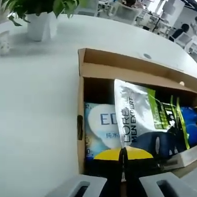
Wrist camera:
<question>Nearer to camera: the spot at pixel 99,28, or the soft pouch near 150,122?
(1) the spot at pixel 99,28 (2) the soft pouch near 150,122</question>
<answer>2</answer>
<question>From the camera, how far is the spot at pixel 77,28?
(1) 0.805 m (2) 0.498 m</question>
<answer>2</answer>
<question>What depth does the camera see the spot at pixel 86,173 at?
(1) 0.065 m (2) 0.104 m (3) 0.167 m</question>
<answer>1</answer>
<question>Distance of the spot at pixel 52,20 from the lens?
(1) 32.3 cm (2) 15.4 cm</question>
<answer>1</answer>
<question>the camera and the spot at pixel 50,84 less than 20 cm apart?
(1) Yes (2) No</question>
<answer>2</answer>
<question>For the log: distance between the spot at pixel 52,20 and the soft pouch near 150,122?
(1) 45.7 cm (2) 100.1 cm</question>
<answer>1</answer>
